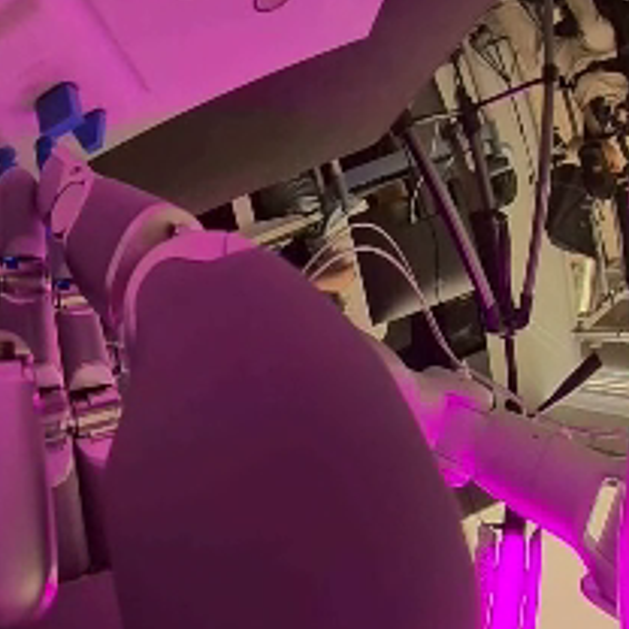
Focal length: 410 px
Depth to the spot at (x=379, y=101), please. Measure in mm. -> 486mm
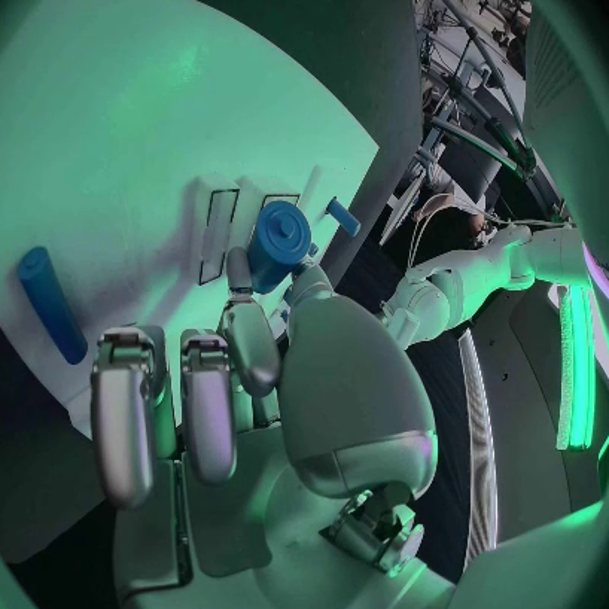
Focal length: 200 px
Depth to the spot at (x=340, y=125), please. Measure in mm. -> 159mm
